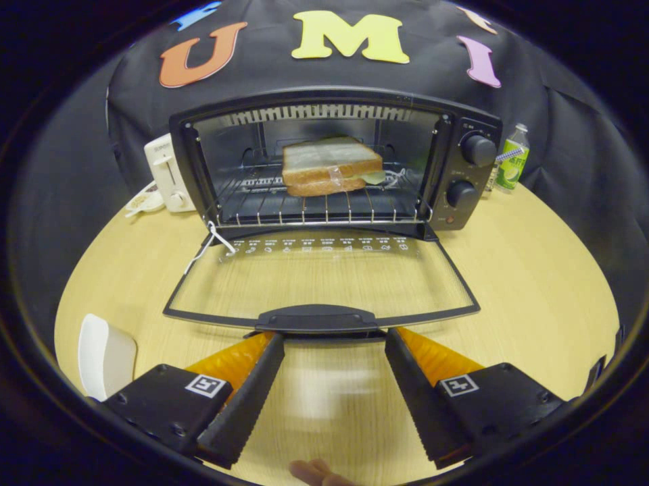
(1) Farther one, pixel (246, 277) or pixel (314, 94)?
Solution: Pixel (246, 277).
(2) Which of these is closer to the viewer: pixel (153, 251) or pixel (458, 209)?
Solution: Pixel (458, 209).
(3) Pixel (159, 304) or pixel (348, 401), which one's closer?
Solution: Pixel (348, 401).
(4) Please report the distance between the lens and pixel (231, 280). I need it in cm.
Solution: ~21.8 cm.
(5) What is the distance between pixel (348, 401) and pixel (153, 251), measured point to point? I need it in cm.
Solution: ~32.9 cm.
